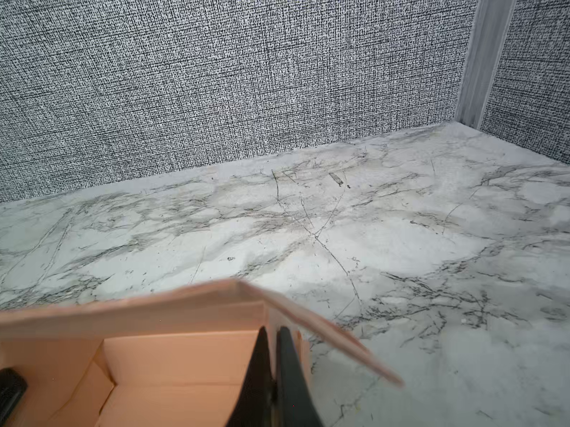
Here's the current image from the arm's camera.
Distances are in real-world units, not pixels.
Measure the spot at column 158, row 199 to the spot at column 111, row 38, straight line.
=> 28.0cm.
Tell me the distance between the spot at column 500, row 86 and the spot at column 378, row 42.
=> 25.6cm.
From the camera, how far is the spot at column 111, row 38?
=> 40.6cm.
